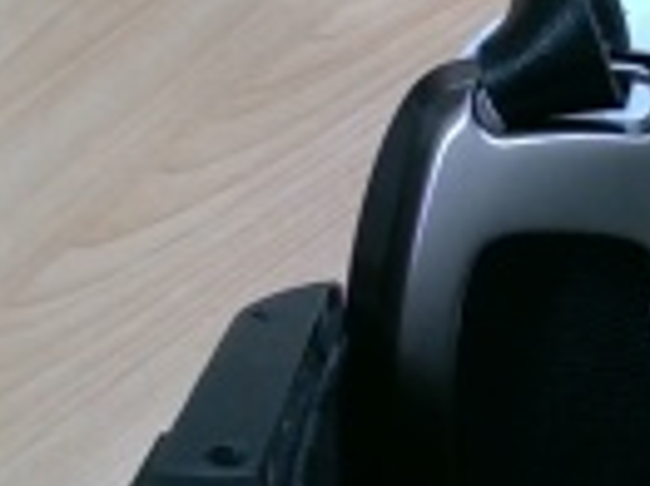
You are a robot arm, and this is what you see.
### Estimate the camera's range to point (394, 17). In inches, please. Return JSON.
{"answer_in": 11.5}

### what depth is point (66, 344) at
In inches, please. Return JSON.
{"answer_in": 11.2}

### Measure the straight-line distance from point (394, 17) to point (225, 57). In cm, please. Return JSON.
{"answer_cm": 4.7}

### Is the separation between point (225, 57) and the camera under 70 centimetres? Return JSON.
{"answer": true}

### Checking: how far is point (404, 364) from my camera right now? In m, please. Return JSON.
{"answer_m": 0.095}

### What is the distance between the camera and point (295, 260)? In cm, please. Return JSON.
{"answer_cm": 27.8}

